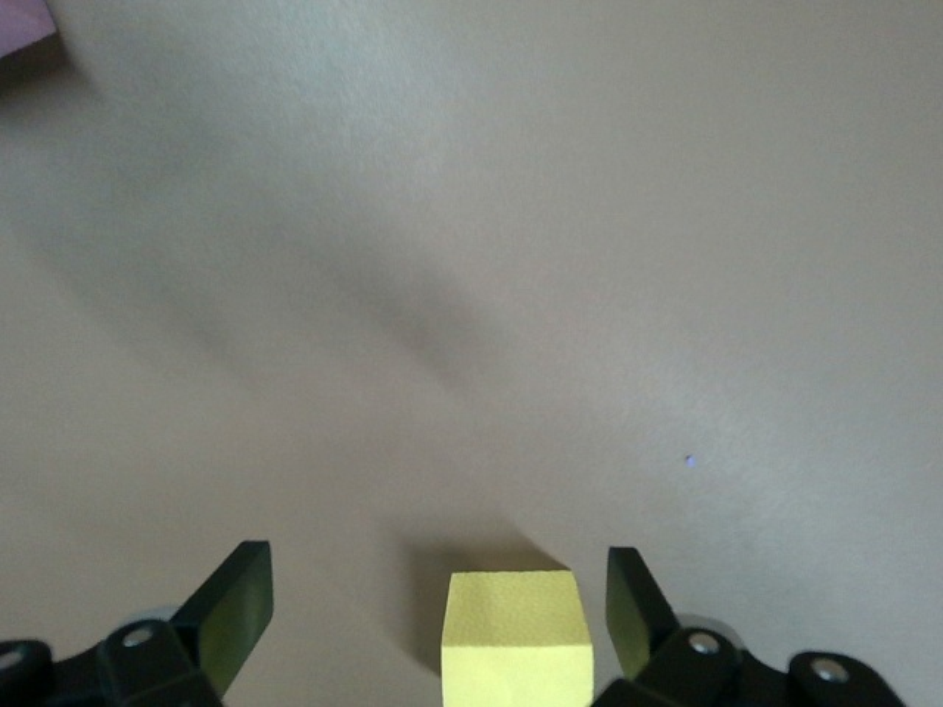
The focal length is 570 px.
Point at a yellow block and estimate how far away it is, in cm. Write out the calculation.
Pixel: (517, 635)
Edge pixels: (442, 637), (590, 637)
Size in pixels = 590 − 442 = 148 px
Real size ≈ 5.8 cm
Depth = focal length × real size / size in pixels = 570 × 5.8 / 148 = 22.3 cm
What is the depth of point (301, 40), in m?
0.249
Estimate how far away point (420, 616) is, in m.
0.284
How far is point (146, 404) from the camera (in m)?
0.274
